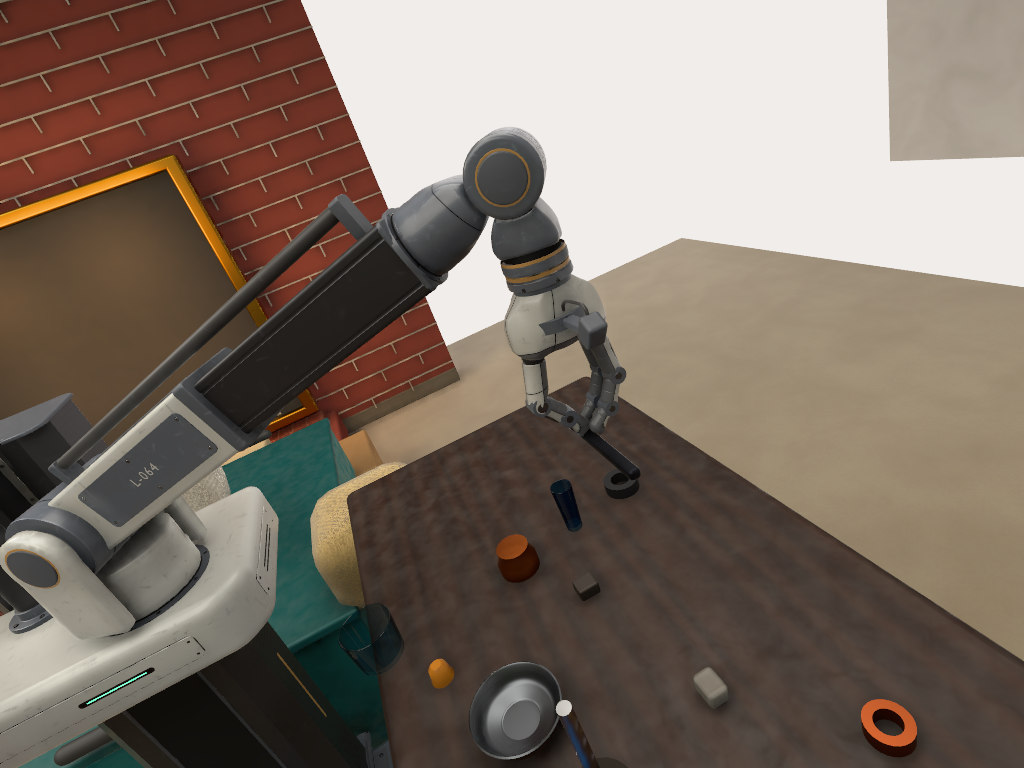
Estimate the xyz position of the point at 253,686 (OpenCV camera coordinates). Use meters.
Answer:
(-0.473, 0.553, 1.015)

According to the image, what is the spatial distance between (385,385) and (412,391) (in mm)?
179

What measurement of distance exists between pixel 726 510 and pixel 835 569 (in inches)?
7.26

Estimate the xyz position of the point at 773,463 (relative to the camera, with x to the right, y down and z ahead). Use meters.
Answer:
(0.995, 0.303, 2.112)

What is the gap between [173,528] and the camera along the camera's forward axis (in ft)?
2.382

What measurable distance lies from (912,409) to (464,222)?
2309 millimetres

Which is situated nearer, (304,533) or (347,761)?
(347,761)

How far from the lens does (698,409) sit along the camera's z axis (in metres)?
2.567

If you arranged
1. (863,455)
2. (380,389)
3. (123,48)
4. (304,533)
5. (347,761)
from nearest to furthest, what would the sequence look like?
(347,761)
(304,533)
(863,455)
(123,48)
(380,389)

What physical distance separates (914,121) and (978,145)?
0.528 meters

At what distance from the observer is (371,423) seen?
3590 mm

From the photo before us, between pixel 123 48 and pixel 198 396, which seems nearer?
pixel 198 396

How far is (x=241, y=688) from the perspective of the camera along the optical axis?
995 mm

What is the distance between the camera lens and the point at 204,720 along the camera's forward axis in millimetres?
989

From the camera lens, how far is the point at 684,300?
12.036 ft

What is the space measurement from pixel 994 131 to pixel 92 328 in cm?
593.3

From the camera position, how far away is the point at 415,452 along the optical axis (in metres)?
3.076

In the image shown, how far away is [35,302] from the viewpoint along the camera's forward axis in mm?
2684

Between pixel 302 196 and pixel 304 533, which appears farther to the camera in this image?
pixel 302 196

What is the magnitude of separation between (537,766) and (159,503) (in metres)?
0.533

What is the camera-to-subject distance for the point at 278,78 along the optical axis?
2.837m

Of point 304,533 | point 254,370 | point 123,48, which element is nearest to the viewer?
point 254,370

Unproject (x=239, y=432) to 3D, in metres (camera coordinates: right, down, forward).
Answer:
(-0.272, 0.048, 0.554)
